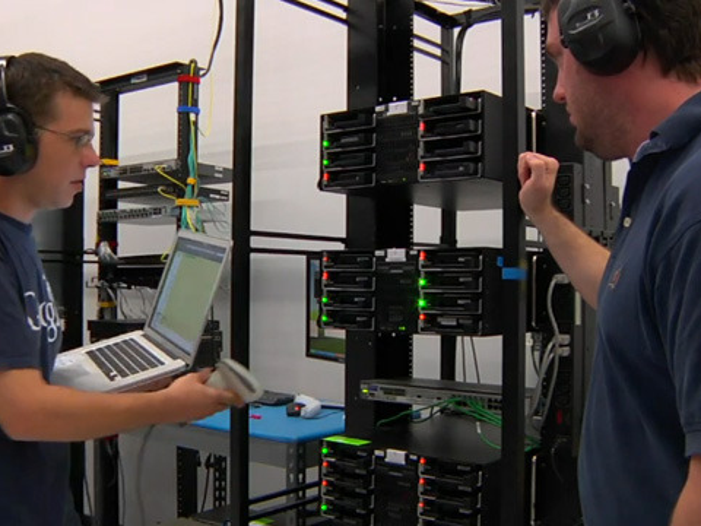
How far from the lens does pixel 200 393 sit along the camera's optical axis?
119 cm

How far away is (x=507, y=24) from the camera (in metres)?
1.69

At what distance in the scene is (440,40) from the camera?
2.93 m

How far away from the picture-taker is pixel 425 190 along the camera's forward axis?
2.08 meters

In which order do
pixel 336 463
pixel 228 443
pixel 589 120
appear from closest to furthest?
pixel 589 120
pixel 336 463
pixel 228 443

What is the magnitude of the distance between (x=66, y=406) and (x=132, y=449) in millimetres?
2908

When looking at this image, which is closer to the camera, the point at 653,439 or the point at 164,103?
the point at 653,439

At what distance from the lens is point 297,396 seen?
2.88 m

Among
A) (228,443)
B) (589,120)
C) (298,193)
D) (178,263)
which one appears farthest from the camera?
(298,193)

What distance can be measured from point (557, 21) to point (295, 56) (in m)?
2.46

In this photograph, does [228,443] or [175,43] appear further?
[175,43]

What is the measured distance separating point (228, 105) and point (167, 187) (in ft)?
2.60

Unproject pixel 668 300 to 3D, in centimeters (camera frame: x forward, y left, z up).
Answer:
(76, -32, -4)

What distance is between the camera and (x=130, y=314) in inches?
152

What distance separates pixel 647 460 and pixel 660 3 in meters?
0.53

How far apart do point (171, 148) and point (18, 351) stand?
2.86 metres

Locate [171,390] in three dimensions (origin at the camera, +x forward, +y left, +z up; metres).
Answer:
(1.18, 0.29, -0.21)

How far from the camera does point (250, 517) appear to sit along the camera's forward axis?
2192 millimetres

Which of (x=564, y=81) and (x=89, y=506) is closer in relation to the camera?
(x=564, y=81)

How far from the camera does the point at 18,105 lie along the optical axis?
1.27 m

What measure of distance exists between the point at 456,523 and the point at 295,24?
2387mm

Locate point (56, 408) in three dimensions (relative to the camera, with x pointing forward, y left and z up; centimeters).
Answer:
(109, 44, -22)

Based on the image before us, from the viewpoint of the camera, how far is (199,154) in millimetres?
3680
